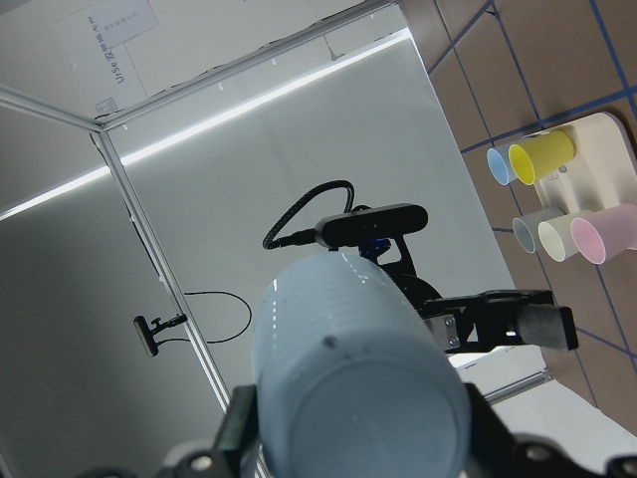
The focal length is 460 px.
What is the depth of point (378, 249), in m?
0.381
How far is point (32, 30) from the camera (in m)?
2.277
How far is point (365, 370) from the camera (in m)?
0.118
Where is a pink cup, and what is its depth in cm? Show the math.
Position in the image: (604, 233)
Endpoints: (601, 210), (615, 255)
Size in the image = sqrt((615 - 601)^2 + (255 - 210)^2) = 47 px
True size: about 6.9 cm
Distance from the camera = focal length * true size / size in the image = 460 * 6.9 / 47 = 67.5 cm
